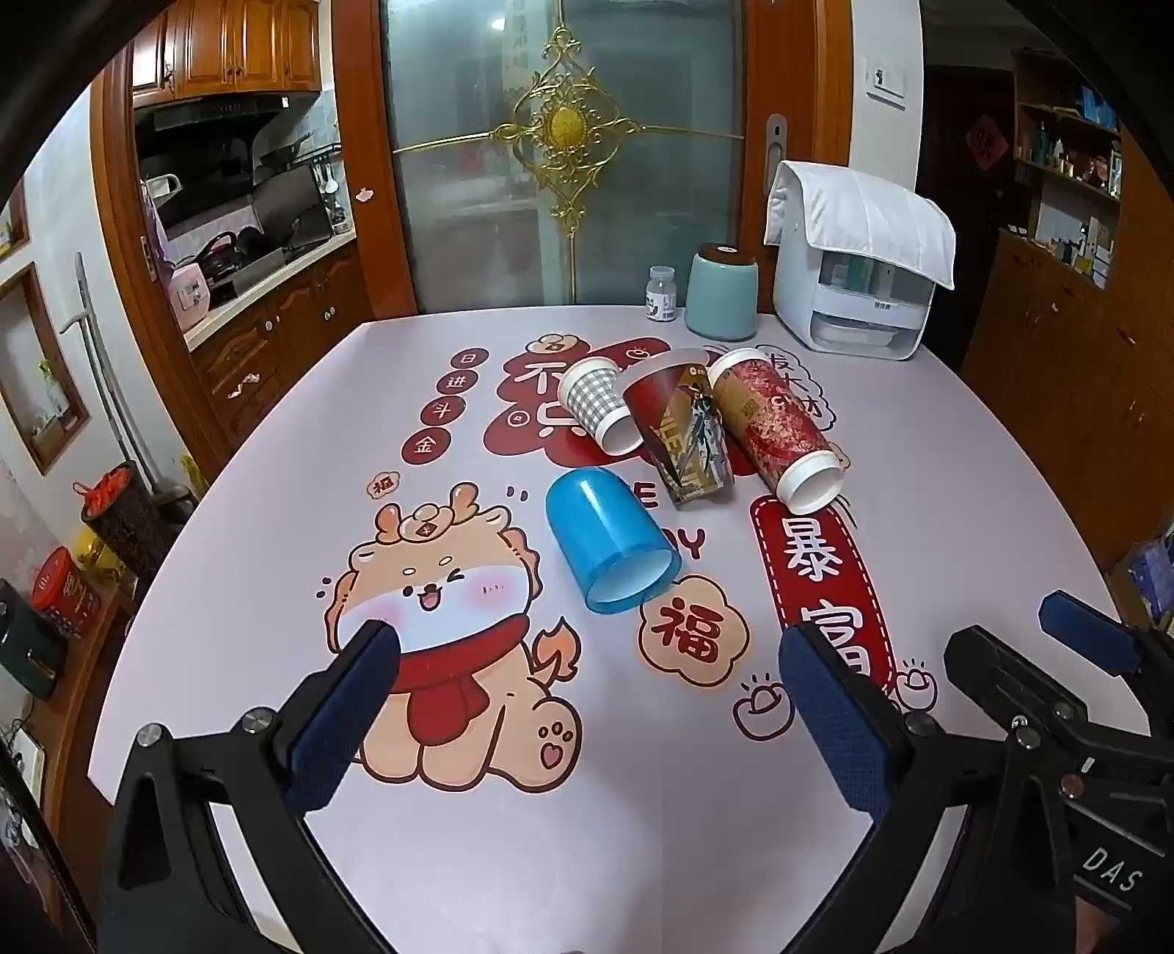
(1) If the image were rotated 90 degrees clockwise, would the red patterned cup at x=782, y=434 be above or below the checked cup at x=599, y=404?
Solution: Below
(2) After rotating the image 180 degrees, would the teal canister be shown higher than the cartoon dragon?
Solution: No
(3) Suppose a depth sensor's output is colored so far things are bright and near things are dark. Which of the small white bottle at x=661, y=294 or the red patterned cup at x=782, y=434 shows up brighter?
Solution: The small white bottle
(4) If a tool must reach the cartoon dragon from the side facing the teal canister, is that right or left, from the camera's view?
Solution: Right
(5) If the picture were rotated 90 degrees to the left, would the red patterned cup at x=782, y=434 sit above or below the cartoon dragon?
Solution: Above
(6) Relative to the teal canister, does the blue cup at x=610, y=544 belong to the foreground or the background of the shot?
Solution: The foreground
